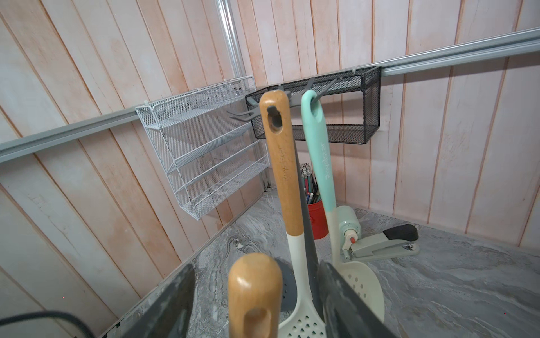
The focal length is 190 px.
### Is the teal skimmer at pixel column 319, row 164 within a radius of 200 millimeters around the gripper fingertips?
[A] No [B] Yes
[B] Yes

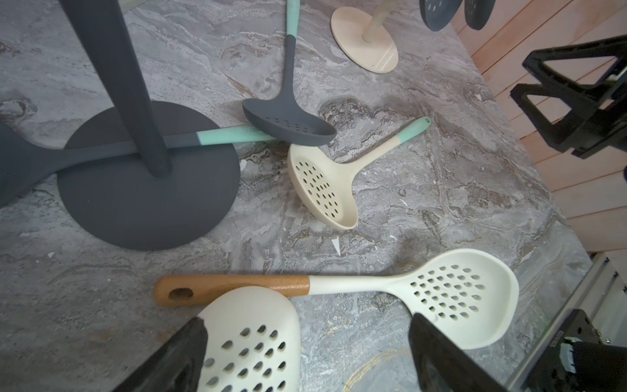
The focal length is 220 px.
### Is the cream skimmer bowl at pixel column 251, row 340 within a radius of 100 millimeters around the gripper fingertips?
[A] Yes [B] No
[A] Yes

